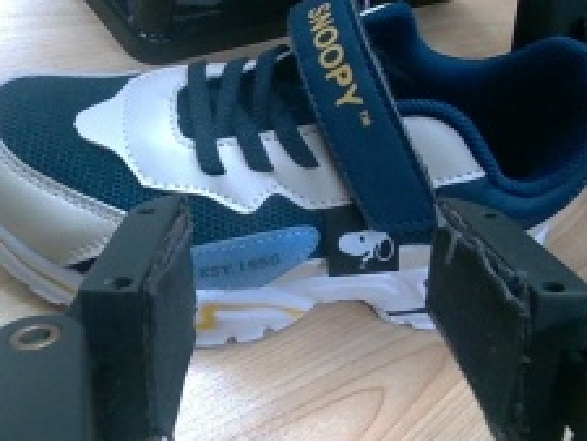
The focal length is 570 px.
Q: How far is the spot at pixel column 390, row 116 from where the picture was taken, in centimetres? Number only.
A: 16.1
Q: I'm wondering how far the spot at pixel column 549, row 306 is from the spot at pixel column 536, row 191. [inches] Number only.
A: 4.3
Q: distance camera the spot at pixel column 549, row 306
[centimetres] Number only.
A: 7.5
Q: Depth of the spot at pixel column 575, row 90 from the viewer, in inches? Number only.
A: 7.0
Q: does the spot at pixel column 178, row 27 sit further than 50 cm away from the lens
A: Nope.
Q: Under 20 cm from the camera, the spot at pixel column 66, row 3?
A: Nope.
